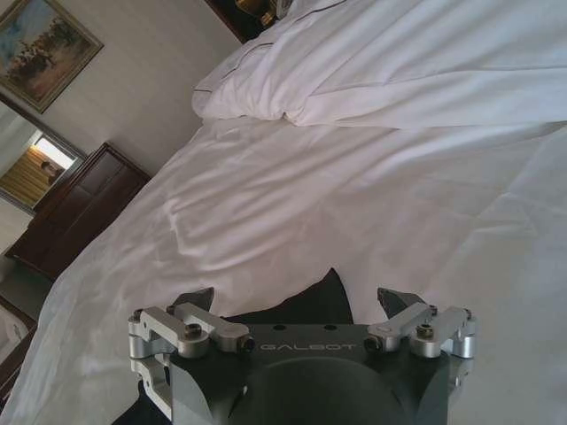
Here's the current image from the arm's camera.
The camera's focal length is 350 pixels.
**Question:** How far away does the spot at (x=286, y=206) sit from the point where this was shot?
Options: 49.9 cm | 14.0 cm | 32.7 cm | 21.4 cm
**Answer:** 49.9 cm

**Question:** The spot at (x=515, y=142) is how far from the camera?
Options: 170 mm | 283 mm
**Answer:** 283 mm

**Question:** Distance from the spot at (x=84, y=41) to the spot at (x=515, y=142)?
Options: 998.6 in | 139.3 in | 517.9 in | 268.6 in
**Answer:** 139.3 in

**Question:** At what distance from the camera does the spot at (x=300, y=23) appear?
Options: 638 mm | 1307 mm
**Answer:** 638 mm

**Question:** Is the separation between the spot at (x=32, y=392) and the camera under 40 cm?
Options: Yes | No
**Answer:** No

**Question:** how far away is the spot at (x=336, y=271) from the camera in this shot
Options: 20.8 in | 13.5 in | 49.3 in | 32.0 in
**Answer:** 13.5 in

